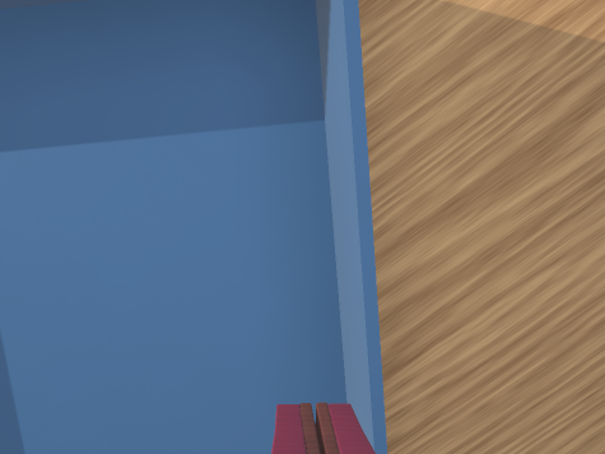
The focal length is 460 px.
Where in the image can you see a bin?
[111, 216]

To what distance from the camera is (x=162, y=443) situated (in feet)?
0.654

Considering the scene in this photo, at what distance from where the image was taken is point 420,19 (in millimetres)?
181

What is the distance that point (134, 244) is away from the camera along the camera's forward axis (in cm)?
18.4

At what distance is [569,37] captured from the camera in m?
0.186

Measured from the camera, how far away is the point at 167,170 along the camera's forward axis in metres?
0.180

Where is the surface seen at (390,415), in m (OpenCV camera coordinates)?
(0.038, 0.083, 0.208)

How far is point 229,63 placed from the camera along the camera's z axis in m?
0.175

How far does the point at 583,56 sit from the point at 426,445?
0.572 ft

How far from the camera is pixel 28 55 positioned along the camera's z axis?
169mm

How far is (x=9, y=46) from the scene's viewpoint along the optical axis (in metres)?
0.168

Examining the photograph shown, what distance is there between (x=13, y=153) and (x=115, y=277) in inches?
2.44

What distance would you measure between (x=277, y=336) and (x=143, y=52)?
4.89 inches

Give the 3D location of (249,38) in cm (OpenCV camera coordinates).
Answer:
(-2.1, -7.1, 17.4)
